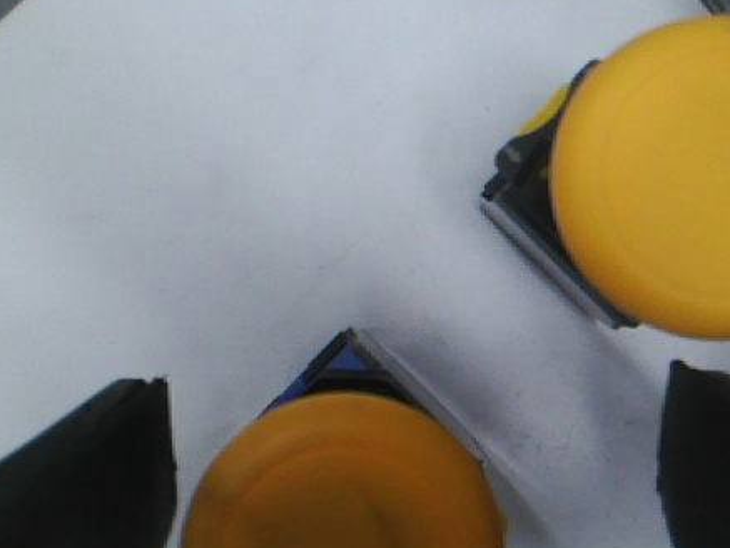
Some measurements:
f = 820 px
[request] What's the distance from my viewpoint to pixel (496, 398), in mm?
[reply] 169
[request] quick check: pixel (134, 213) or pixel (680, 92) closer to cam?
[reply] pixel (680, 92)
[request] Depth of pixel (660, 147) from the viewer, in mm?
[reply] 92
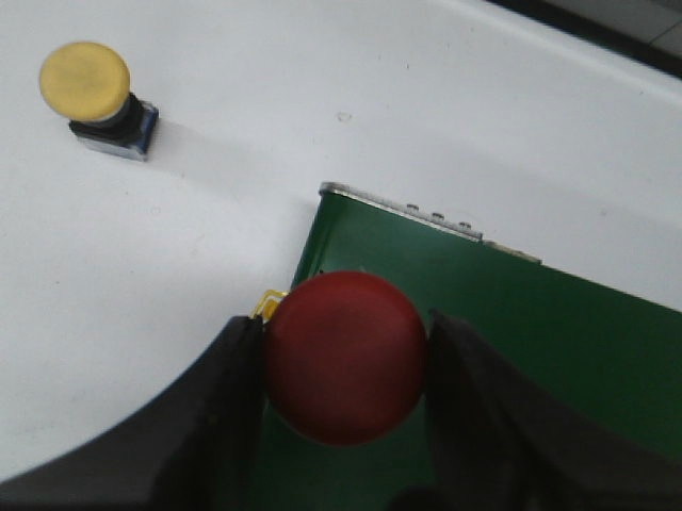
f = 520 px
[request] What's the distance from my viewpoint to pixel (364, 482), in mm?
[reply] 228
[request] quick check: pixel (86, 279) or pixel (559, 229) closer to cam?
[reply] pixel (86, 279)
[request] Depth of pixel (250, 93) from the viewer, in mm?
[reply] 320
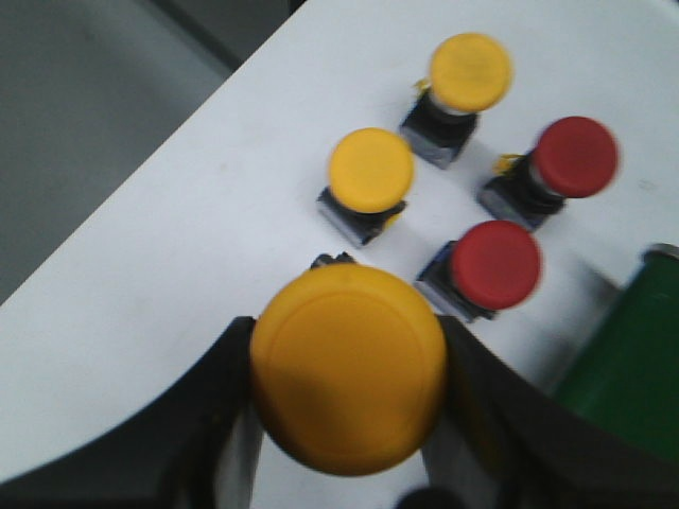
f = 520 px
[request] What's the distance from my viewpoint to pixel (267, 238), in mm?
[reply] 290
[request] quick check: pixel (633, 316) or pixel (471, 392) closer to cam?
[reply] pixel (471, 392)
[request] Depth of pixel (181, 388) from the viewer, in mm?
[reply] 86
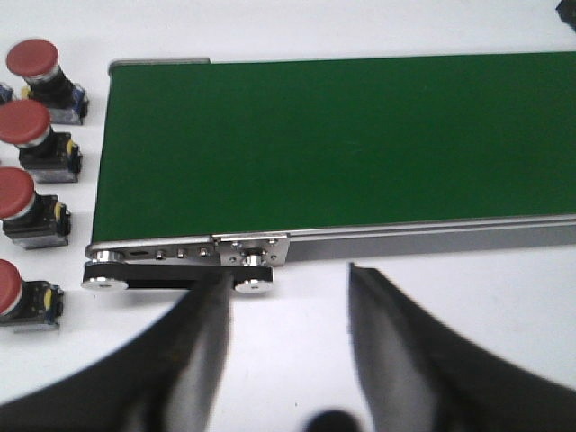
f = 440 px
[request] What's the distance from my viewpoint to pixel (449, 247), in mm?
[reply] 366
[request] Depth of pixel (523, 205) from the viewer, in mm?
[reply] 312
